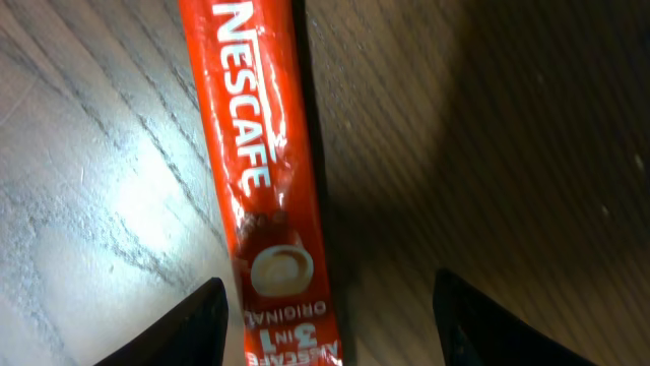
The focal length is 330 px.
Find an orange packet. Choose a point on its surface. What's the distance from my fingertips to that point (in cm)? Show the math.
Where the fingertips would meet: at (321, 302), depth ≈ 9.5 cm
Orange packet: at (238, 31), depth ≈ 8.0 cm
Forward = object depth - fingertip depth = 8.0 - 9.5 = -1.5 cm
Right of the fingertips ≈ -2.0 cm
Down from the fingertips ≈ -7.2 cm
Straight-line distance = sqrt(forward^2 + right^2 + down^2) = sqrt((-1.5)^2 + (-2.0)^2 + (-7.2)^2) = 7.6 cm
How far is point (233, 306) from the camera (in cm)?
11.1
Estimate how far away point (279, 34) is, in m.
0.082
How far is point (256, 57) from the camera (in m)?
0.082
